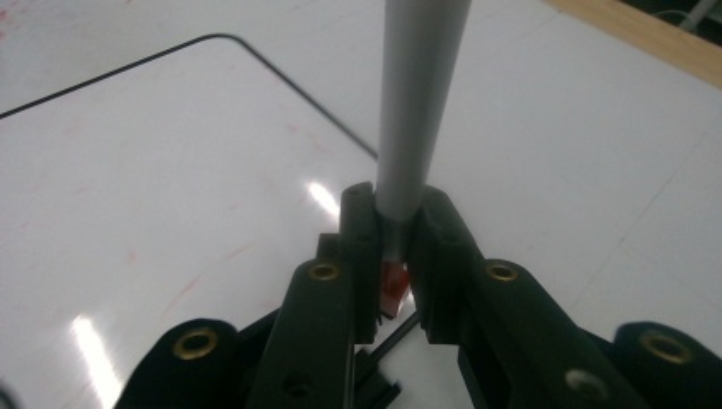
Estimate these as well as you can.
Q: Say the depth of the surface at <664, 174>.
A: About 18.8 cm
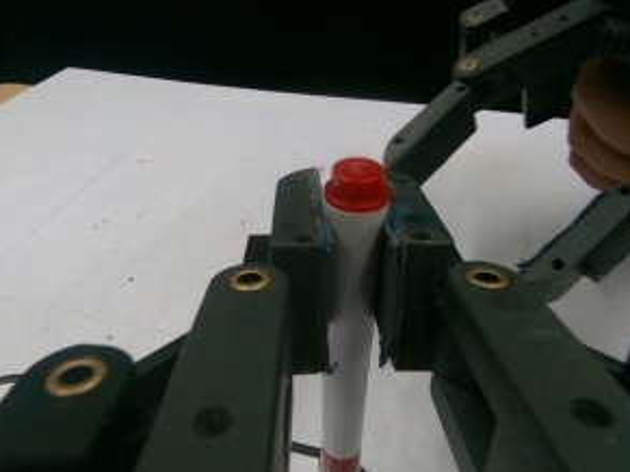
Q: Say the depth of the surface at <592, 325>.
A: About 21.3 cm
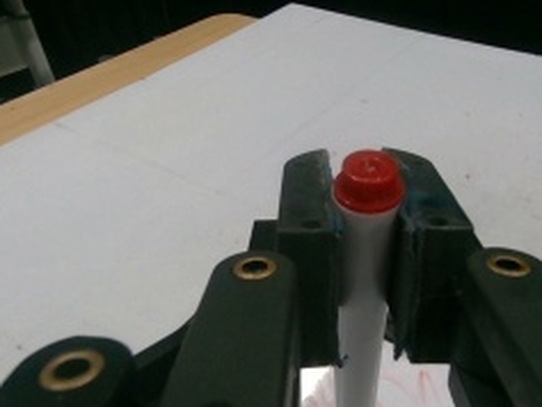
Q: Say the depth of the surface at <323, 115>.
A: About 34.3 cm
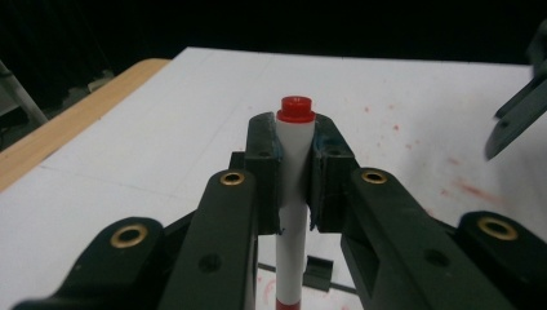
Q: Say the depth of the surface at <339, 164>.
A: About 8.3 cm
